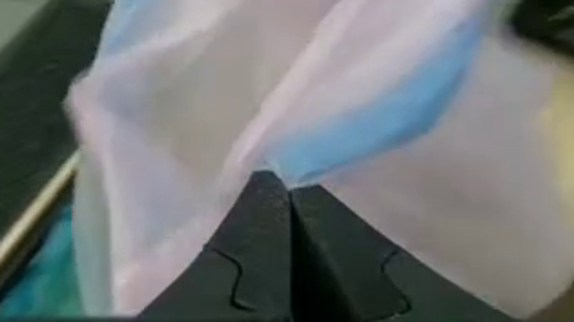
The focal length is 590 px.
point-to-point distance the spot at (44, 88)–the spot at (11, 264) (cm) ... 46.0
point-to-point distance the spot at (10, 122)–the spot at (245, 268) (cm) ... 95.7
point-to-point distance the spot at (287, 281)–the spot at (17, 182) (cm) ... 88.5
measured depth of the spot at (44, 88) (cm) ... 95.4
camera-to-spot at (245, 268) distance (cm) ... 7.1
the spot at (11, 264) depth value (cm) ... 57.6
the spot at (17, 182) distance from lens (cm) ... 85.7
